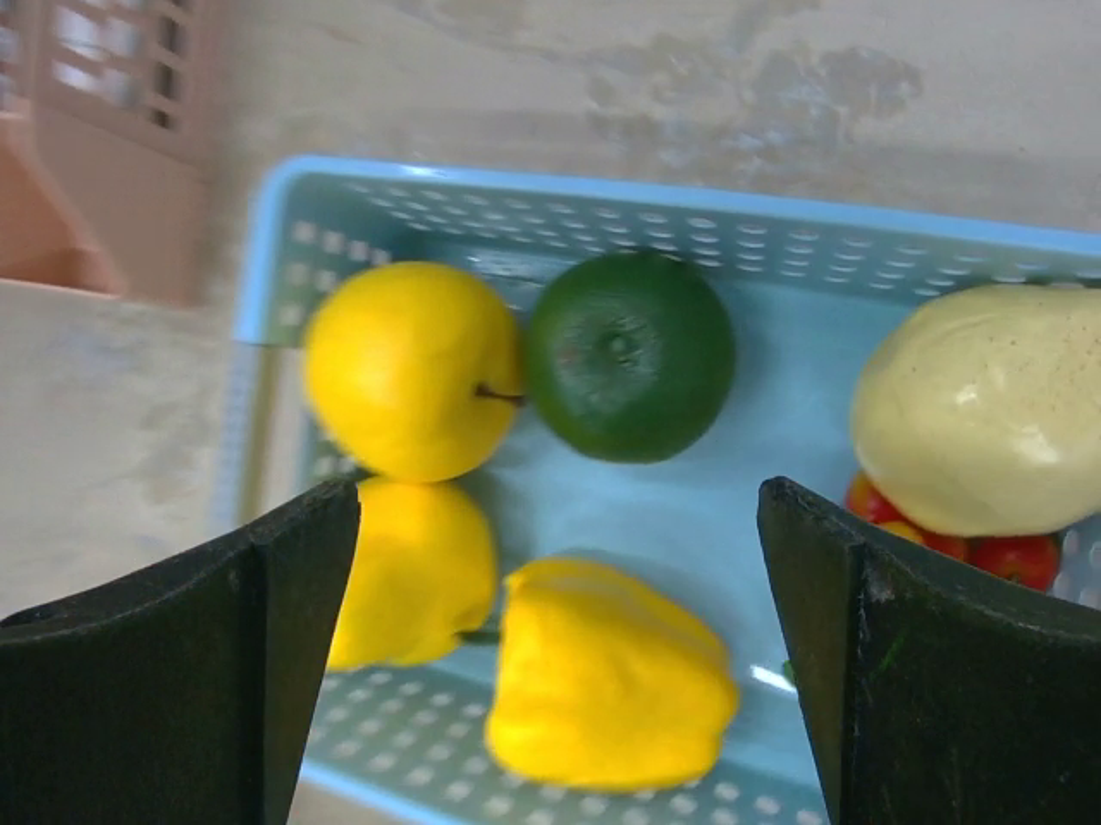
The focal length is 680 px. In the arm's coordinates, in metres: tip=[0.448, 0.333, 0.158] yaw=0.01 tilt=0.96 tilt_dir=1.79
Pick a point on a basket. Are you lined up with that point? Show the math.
Basket: pixel (775, 215)
Going straight down, the gripper lands at: (652, 469)
Error right in the picture ≈ 0.049 m
Error up in the picture ≈ 0.074 m
Picture right, in the arm's axes = (cos(yaw), sin(yaw)) = (cos(0.01), sin(0.01)) = (1.000, 0.010)
Picture up, in the arm's axes = (-sin(yaw), cos(yaw)) = (-0.010, 1.000)
Move = error right * picture right + error up * picture up = 0.049 * (1.000, 0.010) + 0.074 * (-0.010, 1.000) = (0.048, 0.074) m
New position = tip + move = (0.448, 0.333) + (0.048, 0.074) = (0.496, 0.407) m
Distance to move = sqrt(0.048^2 + 0.074^2) = 0.088 m
Lined up (within 0.02 m)? 0.088 >= 0.02, so no
